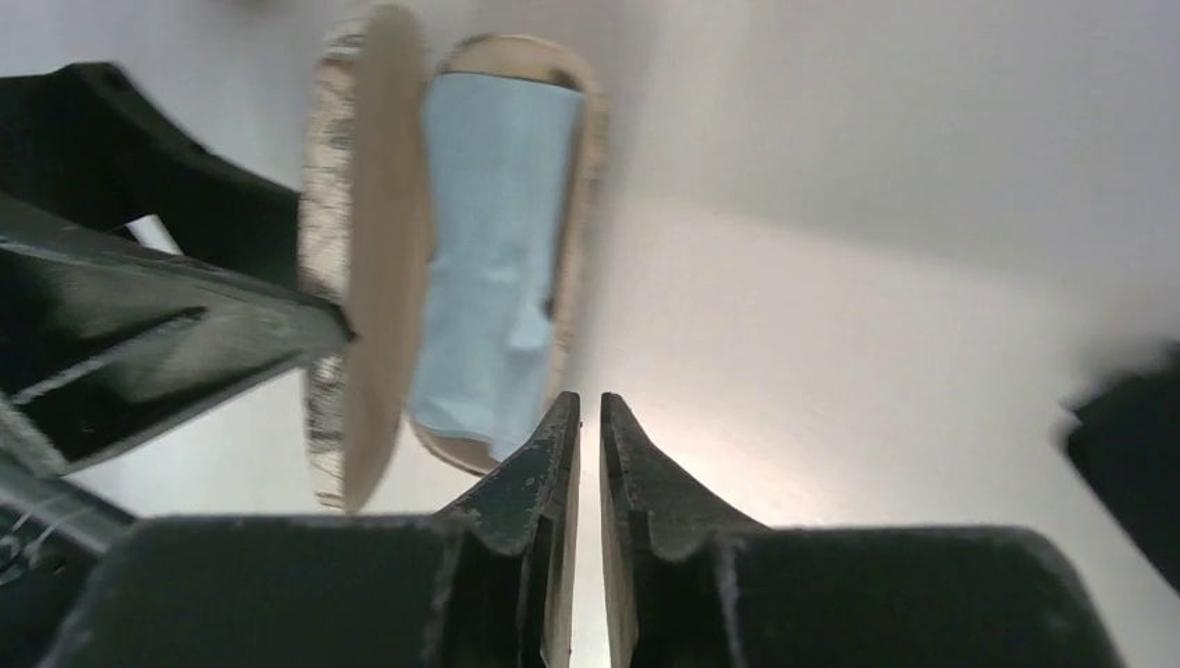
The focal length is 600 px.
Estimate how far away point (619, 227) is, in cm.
22.1
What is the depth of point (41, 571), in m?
0.389
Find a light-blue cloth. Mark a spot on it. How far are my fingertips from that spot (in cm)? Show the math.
Where the fingertips would meet: pixel (587, 403), depth ≈ 14.9 cm
Light-blue cloth: pixel (497, 121), depth ≈ 20.5 cm
Forward = object depth - fingertip depth = 20.5 - 14.9 = 5.6 cm
Right of the fingertips ≈ -3.2 cm
Down from the fingertips ≈ -9.0 cm
Straight-line distance = √(forward² + right² + down²) = √(5.6² + (-3.2)² + (-9.0)²) = 11.1 cm
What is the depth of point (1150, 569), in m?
0.182
